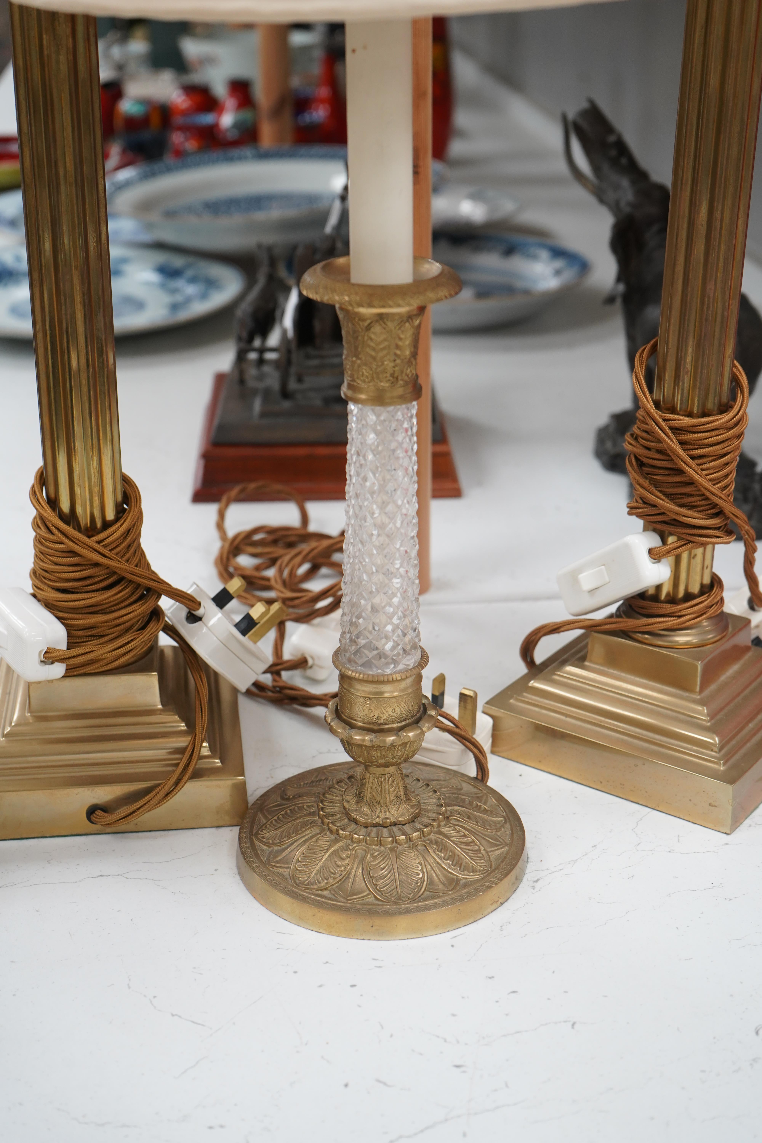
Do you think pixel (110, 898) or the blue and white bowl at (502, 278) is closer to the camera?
That would be pixel (110, 898).
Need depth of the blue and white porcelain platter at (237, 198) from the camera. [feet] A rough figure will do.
The camera is 6ft from the blue and white porcelain platter at (237, 198).
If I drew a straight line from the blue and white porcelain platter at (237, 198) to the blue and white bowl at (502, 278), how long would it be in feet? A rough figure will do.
It's about 1ft.
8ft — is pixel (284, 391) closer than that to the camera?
Yes.
